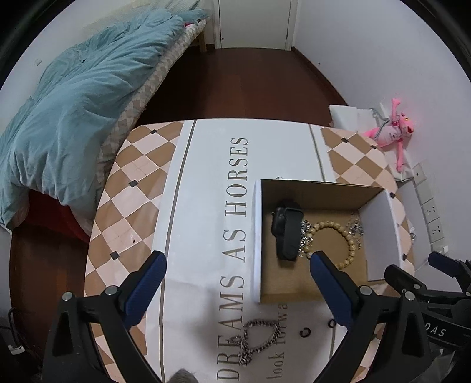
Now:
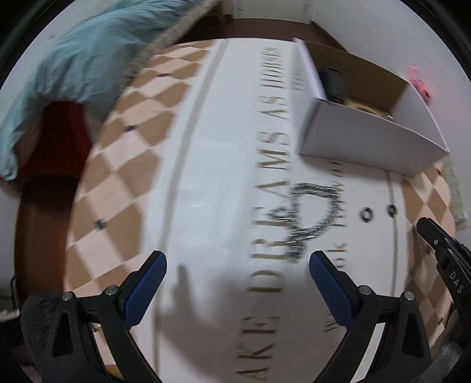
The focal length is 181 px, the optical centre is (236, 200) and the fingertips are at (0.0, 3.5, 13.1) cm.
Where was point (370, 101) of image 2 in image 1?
[337, 206]
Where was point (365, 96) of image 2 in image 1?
[332, 203]
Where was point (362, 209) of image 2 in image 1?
[301, 330]
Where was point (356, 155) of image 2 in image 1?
[299, 295]
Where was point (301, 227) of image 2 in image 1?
[250, 346]
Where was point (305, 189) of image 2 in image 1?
[253, 323]
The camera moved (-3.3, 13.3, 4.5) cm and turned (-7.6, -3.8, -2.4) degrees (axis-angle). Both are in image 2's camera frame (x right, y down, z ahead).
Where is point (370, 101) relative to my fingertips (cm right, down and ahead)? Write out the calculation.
Same point in image 1: (337, 206)
Lens distortion: too large to triangulate
Estimated depth ~ 17.8 cm
Right of the camera ~ 19.5 cm
Down from the camera ~ -14.3 cm
Offset = (right, down, depth) - fingertips = (19.5, -14.3, 17.8) - (0.0, 3.5, 13.1) = (19.5, -17.8, 4.7) cm
Would closing now pinch that exact spot? no
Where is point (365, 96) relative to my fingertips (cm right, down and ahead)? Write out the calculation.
Same point in image 1: (332, 203)
Lens distortion: too large to triangulate
Estimated depth ~ 17.4 cm
Right of the camera ~ 18.3 cm
Down from the camera ~ -14.6 cm
Offset = (right, down, depth) - fingertips = (18.3, -14.6, 17.4) - (0.0, 3.5, 13.1) = (18.3, -18.1, 4.3) cm
Would closing now pinch that exact spot? no
